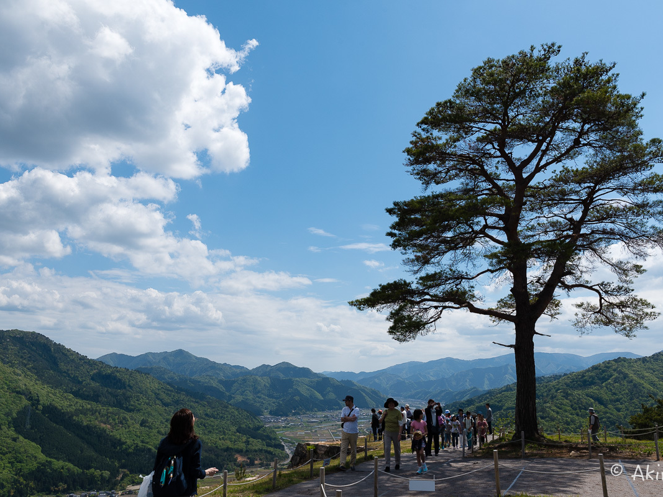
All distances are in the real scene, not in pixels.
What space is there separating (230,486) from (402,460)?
206 inches

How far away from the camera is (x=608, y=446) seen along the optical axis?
13545 millimetres

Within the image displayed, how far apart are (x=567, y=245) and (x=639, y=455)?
6.68 meters

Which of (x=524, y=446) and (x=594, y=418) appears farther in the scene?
(x=594, y=418)

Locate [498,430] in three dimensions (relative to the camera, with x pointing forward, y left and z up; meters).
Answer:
(23.37, -9.41, -10.23)

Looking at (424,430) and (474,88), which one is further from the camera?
(474,88)

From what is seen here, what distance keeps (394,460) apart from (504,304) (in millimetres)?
8584

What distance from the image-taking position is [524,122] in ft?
49.6

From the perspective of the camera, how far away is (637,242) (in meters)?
14.7

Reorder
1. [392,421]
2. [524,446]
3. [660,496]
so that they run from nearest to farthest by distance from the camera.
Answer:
1. [660,496]
2. [392,421]
3. [524,446]

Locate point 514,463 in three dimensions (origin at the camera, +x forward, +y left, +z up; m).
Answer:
(11.48, -5.07, -5.96)

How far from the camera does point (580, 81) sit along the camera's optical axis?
13.8 m

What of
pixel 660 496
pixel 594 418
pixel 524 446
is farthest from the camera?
pixel 594 418

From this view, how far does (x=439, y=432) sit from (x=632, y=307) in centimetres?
850

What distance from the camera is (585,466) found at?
10891 millimetres

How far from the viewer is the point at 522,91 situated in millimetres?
14299

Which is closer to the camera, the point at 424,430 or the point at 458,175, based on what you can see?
the point at 424,430

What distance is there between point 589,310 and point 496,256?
6321mm

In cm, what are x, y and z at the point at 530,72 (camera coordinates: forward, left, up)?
(1399, -673, 592)

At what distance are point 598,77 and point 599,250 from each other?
19.9 feet

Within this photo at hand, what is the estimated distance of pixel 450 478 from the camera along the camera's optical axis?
365 inches

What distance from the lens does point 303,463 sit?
15.4 m

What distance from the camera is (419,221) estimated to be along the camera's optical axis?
15.6 meters
